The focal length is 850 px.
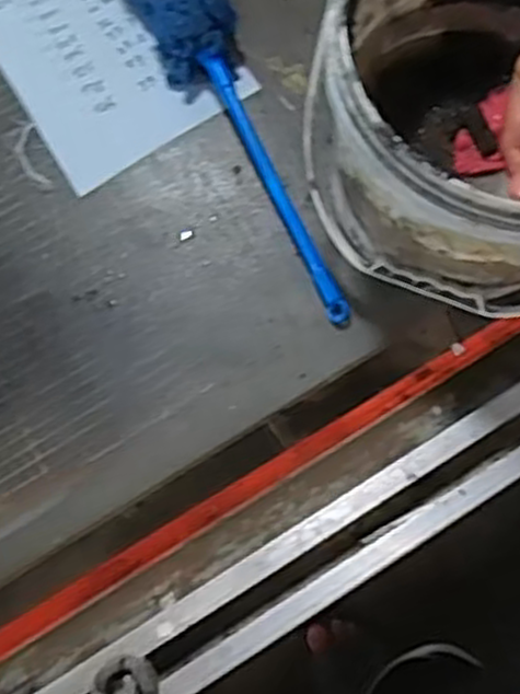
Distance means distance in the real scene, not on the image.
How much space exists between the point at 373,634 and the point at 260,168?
0.95m

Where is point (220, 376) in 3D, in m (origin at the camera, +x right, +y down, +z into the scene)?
(-0.029, 0.020, 0.627)

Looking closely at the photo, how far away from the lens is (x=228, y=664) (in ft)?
1.84

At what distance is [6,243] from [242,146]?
0.20 metres

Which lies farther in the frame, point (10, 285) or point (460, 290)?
point (10, 285)

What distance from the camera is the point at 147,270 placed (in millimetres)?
647

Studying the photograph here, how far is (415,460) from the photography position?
1.929 feet

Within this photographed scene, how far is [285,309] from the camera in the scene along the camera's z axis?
2.086 ft

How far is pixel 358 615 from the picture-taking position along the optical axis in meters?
1.39

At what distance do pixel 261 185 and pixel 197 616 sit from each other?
31.4 cm

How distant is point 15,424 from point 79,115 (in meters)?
0.25

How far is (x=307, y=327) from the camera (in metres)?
0.64

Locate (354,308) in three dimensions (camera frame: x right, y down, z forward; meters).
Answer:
(0.071, -0.030, 0.646)

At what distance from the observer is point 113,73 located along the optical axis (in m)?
0.68

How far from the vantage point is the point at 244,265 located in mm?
646

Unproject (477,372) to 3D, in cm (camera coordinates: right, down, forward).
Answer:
(15.5, 1.7, 62.1)

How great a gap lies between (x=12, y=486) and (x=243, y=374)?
0.597ft

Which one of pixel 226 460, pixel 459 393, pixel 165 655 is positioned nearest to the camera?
pixel 165 655

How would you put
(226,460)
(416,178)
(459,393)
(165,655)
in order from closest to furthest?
(416,178), (165,655), (459,393), (226,460)

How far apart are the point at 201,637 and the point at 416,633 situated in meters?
0.90

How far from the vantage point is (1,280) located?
0.64 m

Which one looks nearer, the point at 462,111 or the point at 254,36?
the point at 462,111

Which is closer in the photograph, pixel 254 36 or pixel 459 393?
pixel 459 393
